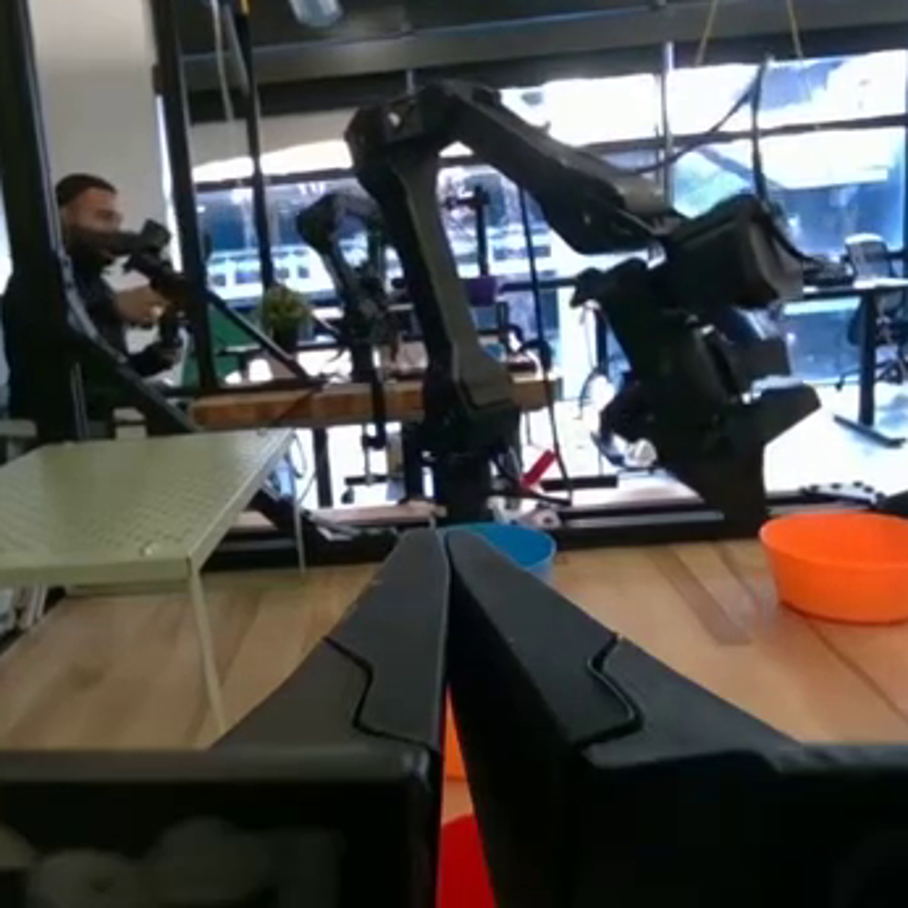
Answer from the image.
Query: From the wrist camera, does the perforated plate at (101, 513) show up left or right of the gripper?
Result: left
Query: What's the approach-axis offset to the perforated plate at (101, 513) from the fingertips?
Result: 35.5 centimeters
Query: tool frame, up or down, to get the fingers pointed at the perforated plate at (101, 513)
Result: down
